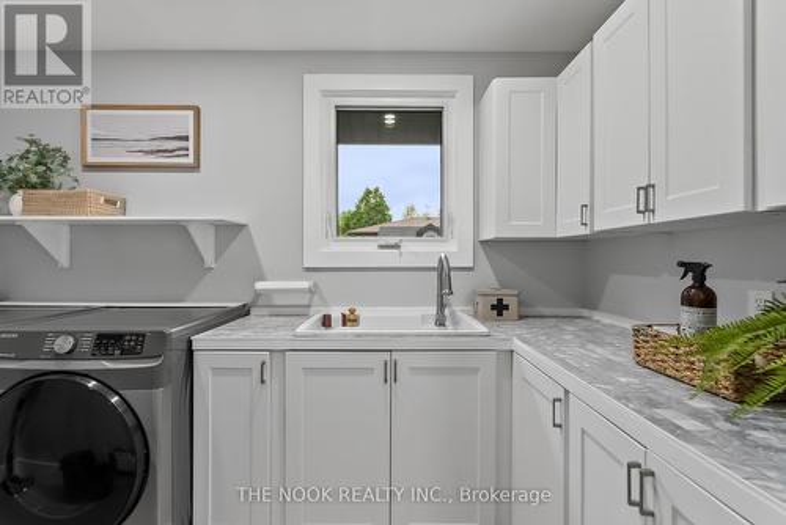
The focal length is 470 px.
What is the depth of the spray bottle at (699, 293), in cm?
125.3
